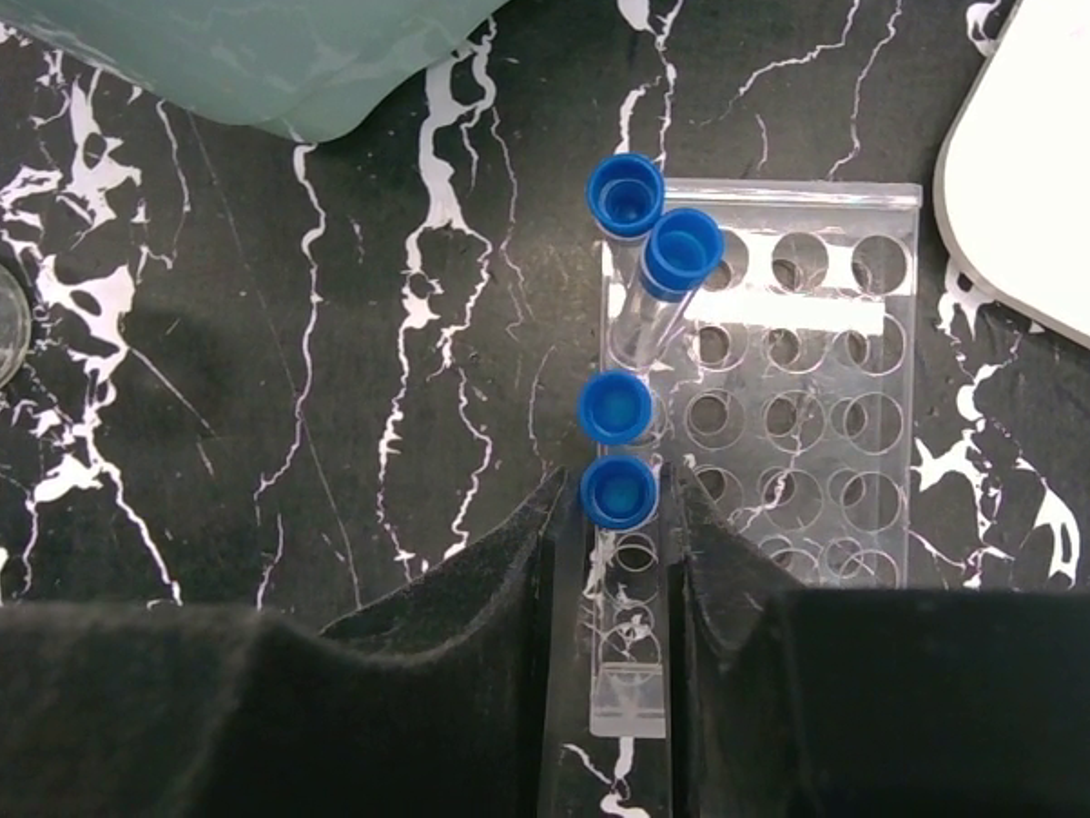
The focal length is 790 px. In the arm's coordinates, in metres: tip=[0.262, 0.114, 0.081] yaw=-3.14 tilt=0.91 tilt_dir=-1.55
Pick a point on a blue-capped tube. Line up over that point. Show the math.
Blue-capped tube: at (619, 490)
Going straight down, the gripper lands at: (616, 483)
Error right in the image ≈ 0.001 m
Error up in the image ≈ 0.000 m
Image right, in the arm's axes = (cos(yaw), sin(yaw)) = (cos(-3.14), sin(-3.14)) = (-1.000, -0.002)
Image up, in the arm's axes = (-sin(yaw), cos(yaw)) = (0.002, -1.000)
Move = error right * image right + error up * image up = 0.001 * (-1.000, -0.002) + 0.000 * (0.002, -1.000) = (-0.001, 0.000) m
Goal = tip + move = (0.262, 0.114) + (-0.001, 0.000) = (0.261, 0.114) m
Distance to move = sqrt((-0.001)^2 + 0.000^2) = 0.001 m
Already lined up (within 0.02 m)? 0.001 < 0.02, so yes
